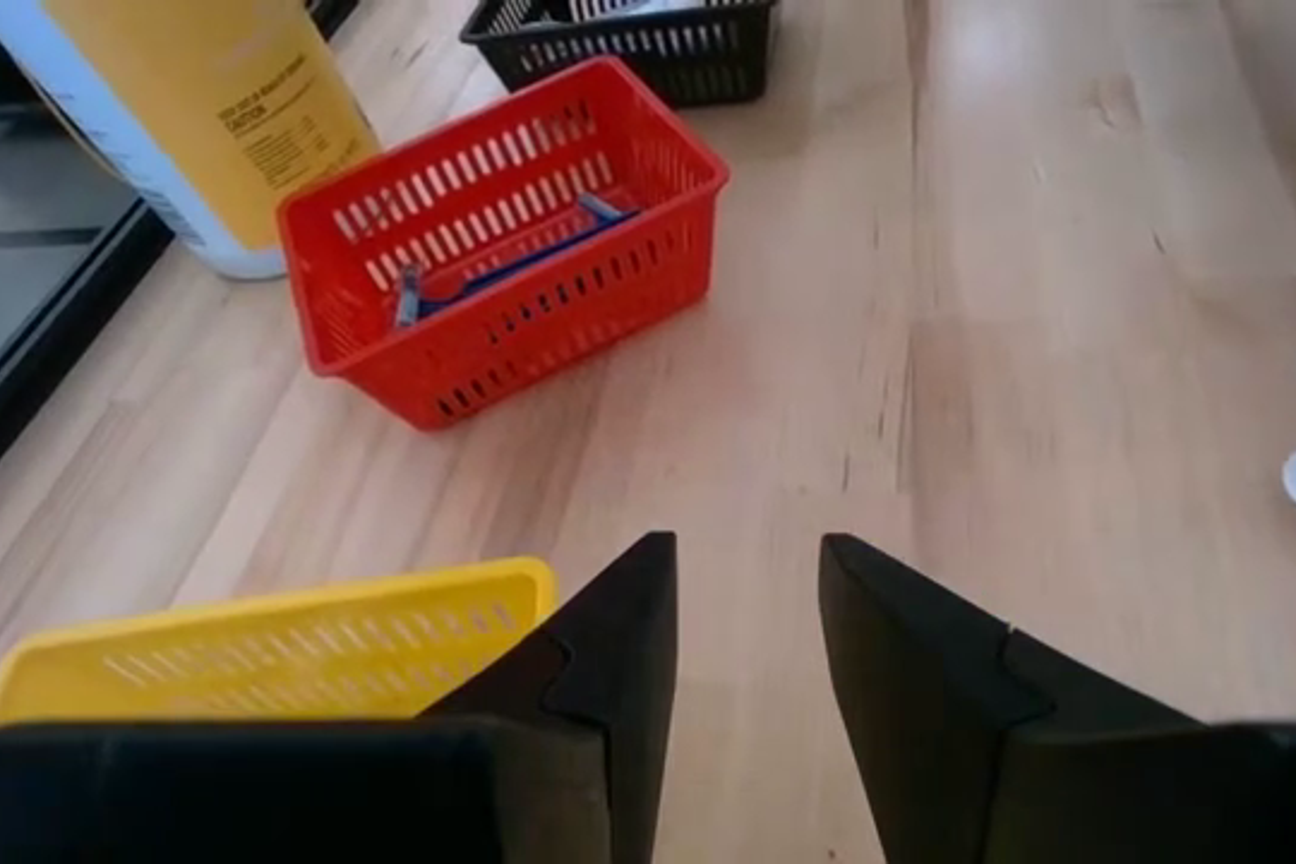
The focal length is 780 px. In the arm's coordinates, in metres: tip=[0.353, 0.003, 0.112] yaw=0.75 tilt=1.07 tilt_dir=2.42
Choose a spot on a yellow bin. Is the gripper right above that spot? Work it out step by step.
Yellow bin: pixel (267, 649)
Spot straight below the gripper: (806, 808)
Offset right in the image ≈ -0.136 m
Offset up in the image ≈ 0.035 m
Image right, in the arm's axes = (cos(yaw), sin(yaw)) = (cos(0.75), sin(0.75)) = (0.732, 0.682)
Image up, in the arm's axes = (-sin(yaw), cos(yaw)) = (-0.682, 0.732)
Move = offset right × image right + offset up × image up = -0.136 × (0.732, 0.682) + 0.035 × (-0.682, 0.732) = (-0.123, -0.067) m
Target = tip + move = (0.353, 0.003) + (-0.123, -0.067) = (0.230, -0.064) m
Length of the move = √((-0.123)² + (-0.067)²) = 0.140 m
Lined up (within 0.02 m)? 0.140 ≥ 0.02, so no
